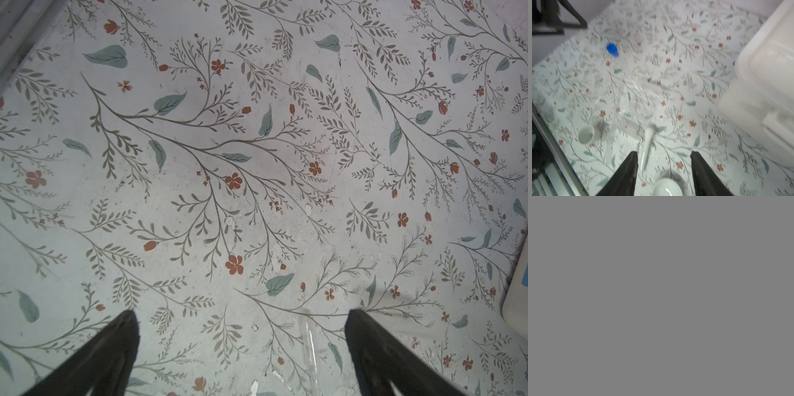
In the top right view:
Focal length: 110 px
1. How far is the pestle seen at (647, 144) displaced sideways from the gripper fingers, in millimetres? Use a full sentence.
The lateral offset of the pestle seen at (647, 144) from the gripper fingertips is 37 millimetres left.
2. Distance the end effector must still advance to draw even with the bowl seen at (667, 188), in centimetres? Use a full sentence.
The approach-axis offset between the TCP and the bowl seen at (667, 188) is 6.6 centimetres.
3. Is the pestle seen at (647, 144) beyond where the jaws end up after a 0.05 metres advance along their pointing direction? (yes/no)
yes
